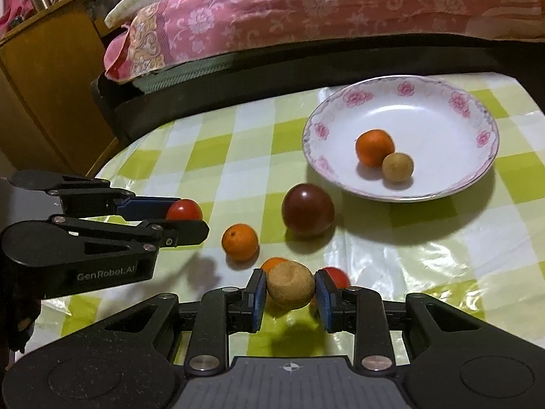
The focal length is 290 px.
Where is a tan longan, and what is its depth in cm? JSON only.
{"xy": [290, 285], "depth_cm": 13.7}
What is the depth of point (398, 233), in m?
0.221
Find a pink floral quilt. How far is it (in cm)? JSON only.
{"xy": [331, 1], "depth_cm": 29.6}
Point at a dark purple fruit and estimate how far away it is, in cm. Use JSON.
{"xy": [308, 209], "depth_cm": 22.3}
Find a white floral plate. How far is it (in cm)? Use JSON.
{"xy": [466, 124], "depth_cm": 25.0}
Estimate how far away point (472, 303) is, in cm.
16.7
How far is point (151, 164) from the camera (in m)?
0.376
